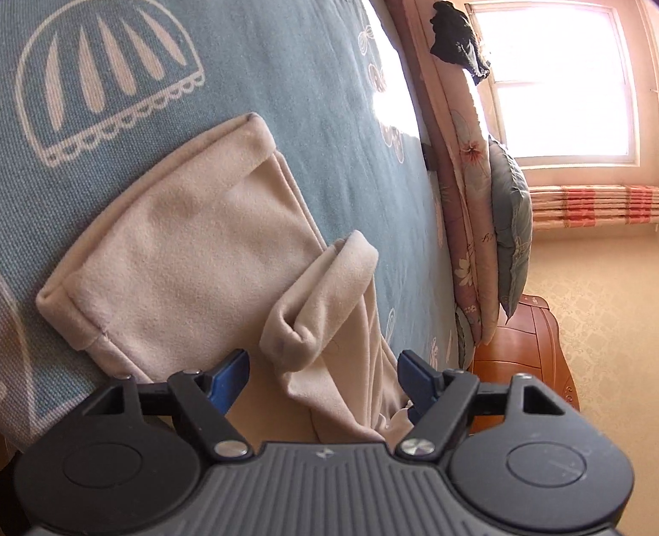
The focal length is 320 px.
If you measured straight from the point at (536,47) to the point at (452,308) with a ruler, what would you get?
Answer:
Roughly 2.246 m.
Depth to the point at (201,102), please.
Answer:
Roughly 0.136 m.
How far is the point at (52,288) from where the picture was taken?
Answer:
Roughly 0.073 m.
